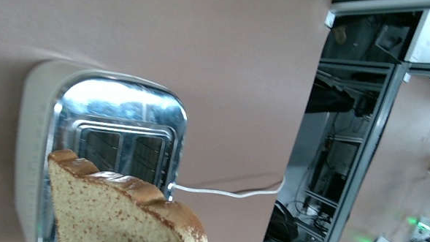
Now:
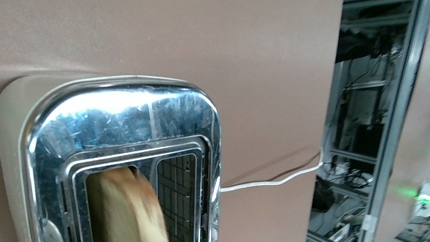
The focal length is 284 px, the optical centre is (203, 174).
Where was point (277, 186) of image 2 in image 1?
[236, 198]
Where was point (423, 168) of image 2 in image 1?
[380, 222]
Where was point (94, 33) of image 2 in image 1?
[112, 41]
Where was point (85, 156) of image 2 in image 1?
[89, 118]
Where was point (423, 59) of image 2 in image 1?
[387, 125]
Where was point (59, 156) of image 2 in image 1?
[74, 113]
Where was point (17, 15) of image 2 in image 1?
[60, 17]
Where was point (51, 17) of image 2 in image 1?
[84, 23]
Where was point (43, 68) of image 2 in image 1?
[68, 57]
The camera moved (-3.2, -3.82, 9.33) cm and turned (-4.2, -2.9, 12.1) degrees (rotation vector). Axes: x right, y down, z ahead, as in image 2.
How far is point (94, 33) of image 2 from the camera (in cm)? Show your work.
Same point in image 1: (112, 41)
Lens distortion: small
Corrected for the turn = (112, 41) rotated by (4.2, 2.9, -12.1) degrees = (96, 39)
Parallax in y = 39 − 33 = 6 px, too small to triangulate
Estimated depth ≈ 32.1 cm
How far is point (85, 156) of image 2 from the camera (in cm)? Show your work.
Same point in image 1: (89, 118)
Lens distortion: small
Corrected for the turn = (89, 118) rotated by (4.2, 2.9, -12.1) degrees = (93, 121)
Parallax in y = 121 − 156 = -35 px
Pixels from centre = 121 − 174 = -53 px
Depth = (focal length × move down − pixels from centre × move ahead) ÷ parallax = (284 × (-3.82) − (-53) × 9.33) ÷ (-35) = (-1084.88 − (-494.49)) ÷ (-35) = -590.39 ÷ (-35) = 16.9 cm
